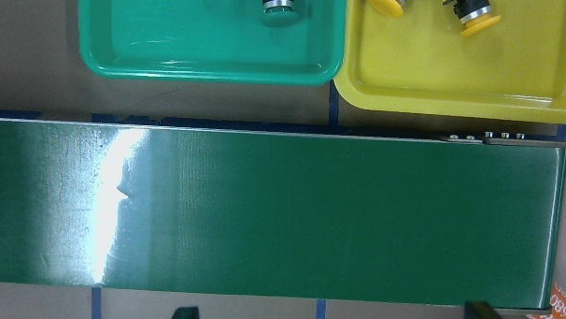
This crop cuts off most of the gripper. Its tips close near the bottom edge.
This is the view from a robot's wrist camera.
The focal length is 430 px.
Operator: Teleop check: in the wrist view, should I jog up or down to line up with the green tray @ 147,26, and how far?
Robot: Up by 155 mm
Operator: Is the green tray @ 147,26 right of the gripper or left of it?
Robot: Left
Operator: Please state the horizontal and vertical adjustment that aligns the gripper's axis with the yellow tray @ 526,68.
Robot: Right by 217 mm / up by 115 mm
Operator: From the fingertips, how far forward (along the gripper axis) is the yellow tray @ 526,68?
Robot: 289 mm
